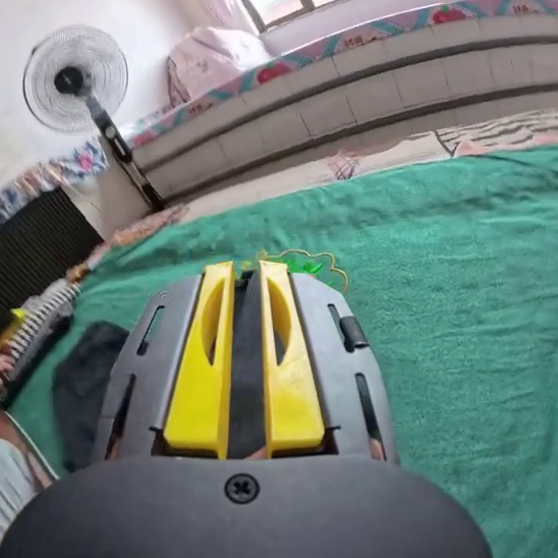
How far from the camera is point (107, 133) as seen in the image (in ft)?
4.74

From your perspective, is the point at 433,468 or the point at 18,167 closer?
the point at 433,468

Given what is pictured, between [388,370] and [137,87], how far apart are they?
3.33 meters

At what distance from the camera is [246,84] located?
1517 mm

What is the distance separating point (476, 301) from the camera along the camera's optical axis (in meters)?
0.42

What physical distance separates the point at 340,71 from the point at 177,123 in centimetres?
114.9

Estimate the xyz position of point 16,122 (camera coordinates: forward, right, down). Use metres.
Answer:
(1.263, -1.794, -1.096)

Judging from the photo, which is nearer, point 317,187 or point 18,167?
point 317,187

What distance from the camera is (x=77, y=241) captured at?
63.08 inches

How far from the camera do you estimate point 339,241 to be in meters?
0.70

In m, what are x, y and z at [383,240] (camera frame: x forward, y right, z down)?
(0.622, 0.236, -0.085)

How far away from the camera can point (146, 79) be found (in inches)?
96.60

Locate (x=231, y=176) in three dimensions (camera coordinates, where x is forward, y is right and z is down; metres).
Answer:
(1.988, -0.337, -0.749)

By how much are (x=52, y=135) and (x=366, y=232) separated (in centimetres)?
221.9

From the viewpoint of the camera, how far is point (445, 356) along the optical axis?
0.38 metres

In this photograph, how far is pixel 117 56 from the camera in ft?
3.71

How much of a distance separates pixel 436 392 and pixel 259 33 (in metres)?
4.52

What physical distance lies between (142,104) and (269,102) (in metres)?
1.74

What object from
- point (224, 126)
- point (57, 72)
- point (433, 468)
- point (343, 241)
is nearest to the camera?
point (433, 468)

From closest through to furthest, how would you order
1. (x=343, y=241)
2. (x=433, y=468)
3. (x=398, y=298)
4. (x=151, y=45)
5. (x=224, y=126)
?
1. (x=433, y=468)
2. (x=398, y=298)
3. (x=343, y=241)
4. (x=224, y=126)
5. (x=151, y=45)

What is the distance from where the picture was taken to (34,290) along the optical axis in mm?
1315

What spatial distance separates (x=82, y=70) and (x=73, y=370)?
5.044ft

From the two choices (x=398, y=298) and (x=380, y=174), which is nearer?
(x=398, y=298)
